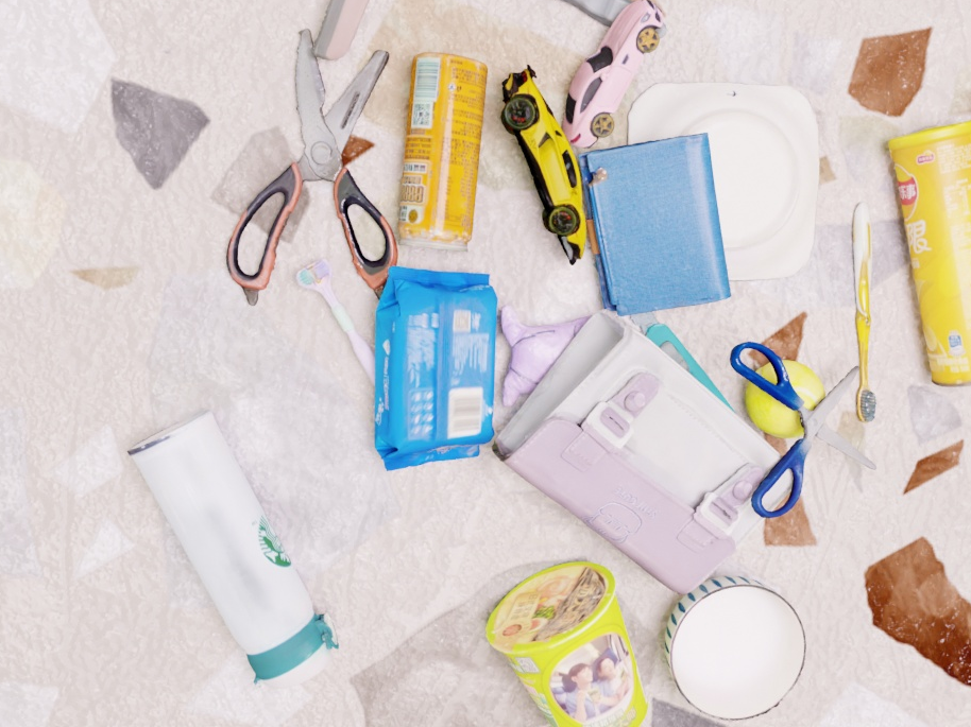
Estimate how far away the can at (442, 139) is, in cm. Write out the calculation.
Edges: (451, 54), (432, 247)
Physical size parallel to the image plane ≈ 15.0 cm
Size in the image = √((451 - 432)² + (247 - 54)²) = 194 px
Focal length ≈ 970 px
Distance from the camera = focal length · physical size / size in the image = 970 · 15.0 / 194 = 75.0 cm
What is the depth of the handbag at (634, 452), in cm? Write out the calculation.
Edges: (547, 371), (750, 530)
Physical size parallel to the image plane ≈ 20.1 cm
Size in the image = √((750 - 547)² + (530 - 371)²) = 258 px
Distance from the camera = focal length · physical size / size in the image = 970 · 20.1 / 258 = 75.6 cm
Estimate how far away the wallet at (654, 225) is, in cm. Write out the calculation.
Edges: (642, 142), (670, 309)
Physical size parallel to the image plane ≈ 13.3 cm
Size in the image = √((670 - 642)² + (309 - 142)²) = 169 px
Distance from the camera = focal length · physical size / size in the image = 970 · 13.3 / 169 = 76.3 cm
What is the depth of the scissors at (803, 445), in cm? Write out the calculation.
Edges: (750, 341), (775, 517)
Physical size parallel to the image plane ≈ 13.9 cm
Size in the image = √((775 - 750)² + (517 - 341)²) = 178 px
Distance from the camera = focal length · physical size / size in the image = 970 · 13.9 / 178 = 75.7 cm
